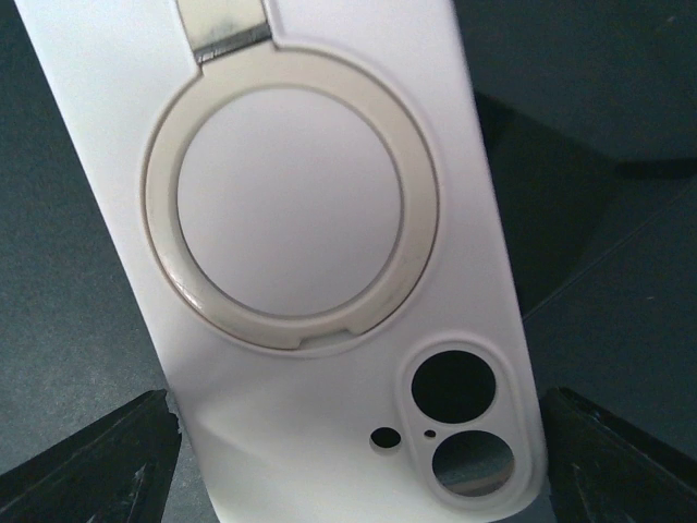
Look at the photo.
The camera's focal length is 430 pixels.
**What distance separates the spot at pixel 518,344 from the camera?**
7.8 centimeters from the camera.

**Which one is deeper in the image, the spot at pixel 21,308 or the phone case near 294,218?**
It would be the spot at pixel 21,308.

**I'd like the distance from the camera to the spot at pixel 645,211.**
9.8 centimeters.

